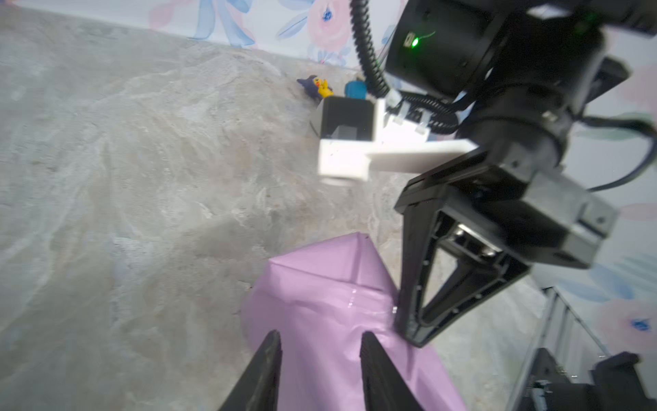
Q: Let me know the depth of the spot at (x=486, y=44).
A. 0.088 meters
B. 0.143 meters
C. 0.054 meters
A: B
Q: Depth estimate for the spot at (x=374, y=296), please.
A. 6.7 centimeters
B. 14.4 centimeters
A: B
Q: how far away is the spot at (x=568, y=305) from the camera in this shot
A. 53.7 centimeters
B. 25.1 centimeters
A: A
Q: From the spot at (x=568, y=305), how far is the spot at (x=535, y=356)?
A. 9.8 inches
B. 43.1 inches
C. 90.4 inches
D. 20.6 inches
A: A
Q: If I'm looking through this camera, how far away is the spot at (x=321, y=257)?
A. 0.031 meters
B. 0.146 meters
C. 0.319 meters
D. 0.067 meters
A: B
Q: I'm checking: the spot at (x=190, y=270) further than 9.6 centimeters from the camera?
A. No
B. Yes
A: B
